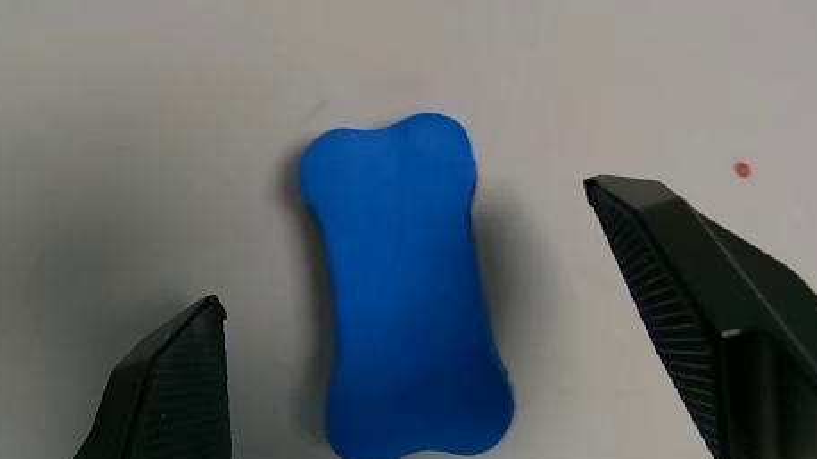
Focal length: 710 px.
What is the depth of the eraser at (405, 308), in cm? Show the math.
True size ≈ 6.7 cm
Edge pixels: (382, 126), (424, 450)
Size in the image = √((424 - 382)² + (450 - 126)²) = 327 px
Depth = focal length × true size / size in the image = 710 × 6.7 / 327 = 14.5 cm
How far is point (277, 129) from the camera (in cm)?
15.9
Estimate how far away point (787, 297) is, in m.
0.08
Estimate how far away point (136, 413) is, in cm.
8.9
